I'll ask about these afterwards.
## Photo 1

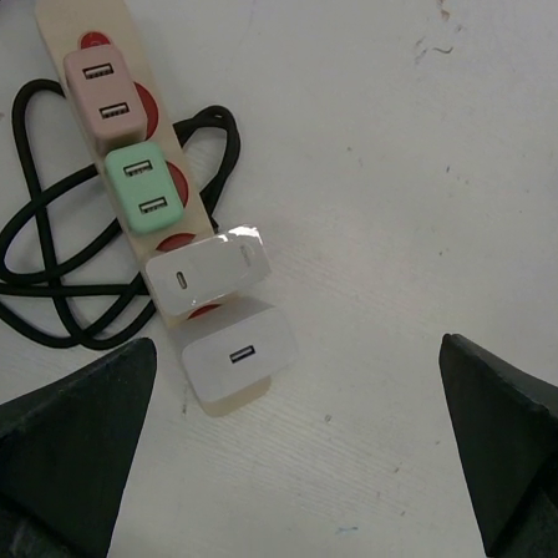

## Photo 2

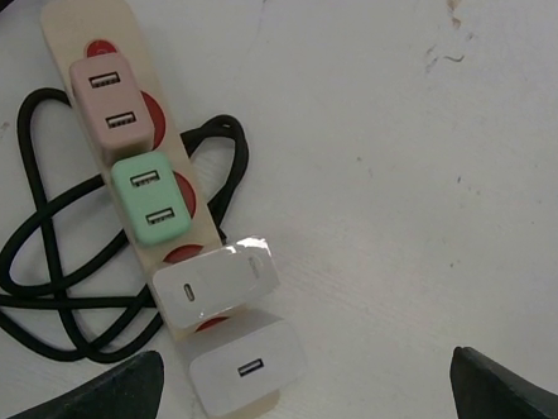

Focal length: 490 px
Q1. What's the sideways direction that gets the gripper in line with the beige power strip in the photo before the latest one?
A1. left

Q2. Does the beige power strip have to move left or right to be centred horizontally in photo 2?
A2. right

